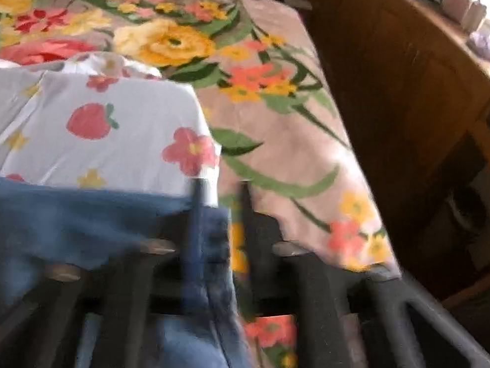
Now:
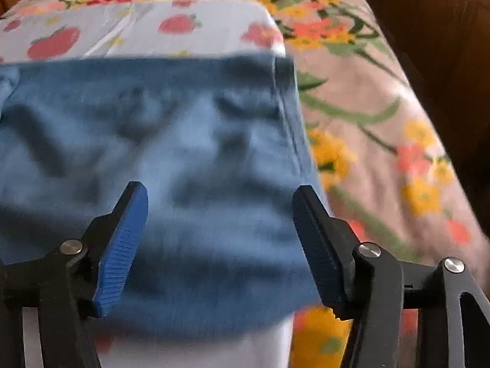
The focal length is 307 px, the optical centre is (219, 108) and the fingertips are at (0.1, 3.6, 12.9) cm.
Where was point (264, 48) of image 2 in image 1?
[190, 176]
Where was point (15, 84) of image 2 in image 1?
out of view
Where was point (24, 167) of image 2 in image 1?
out of view
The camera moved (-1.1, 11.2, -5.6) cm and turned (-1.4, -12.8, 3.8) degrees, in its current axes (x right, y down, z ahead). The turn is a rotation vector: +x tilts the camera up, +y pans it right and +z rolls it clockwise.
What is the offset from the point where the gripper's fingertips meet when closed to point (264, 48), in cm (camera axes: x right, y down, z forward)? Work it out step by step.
In image 1: (190, 176)
Lens distortion: small
Corrected for the turn = (190, 176) rotated by (1.4, 12.8, -3.8) degrees = (263, 168)
Parallax in y = 168 - 48 = 120 px
Pixels from centre = 168 - 108 = 60 px
Depth = (focal length × move down - pixels from centre × move ahead) / parallax = (307 × 11.2 - 60 × (-5.6)) / 120 = (3438.4 - (-336)) / 120 = 3774.4 / 120 = 31.5 cm
Right of the camera ≈ 4.7 cm
Down from the camera ≈ -6.3 cm
From the fingertips = (right, down, depth) - fingertips = (4.7, -6.3, 31.5) - (0.1, 3.6, 12.9) = (4.6, -9.9, 18.6) cm
Between the fingers? no
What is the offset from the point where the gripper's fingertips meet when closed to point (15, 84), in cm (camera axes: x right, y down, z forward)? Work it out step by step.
In image 1: out of view, so can't triangulate
Depth by eye ≈ 25.7 cm
Right of the camera ≈ -20.5 cm
Down from the camera ≈ -2.5 cm
From the fingertips = (right, down, depth) - fingertips = (-20.5, -2.5, 25.7) - (0.1, 3.6, 12.9) = (-20.6, -6.1, 12.8) cm
Between the fingers? no
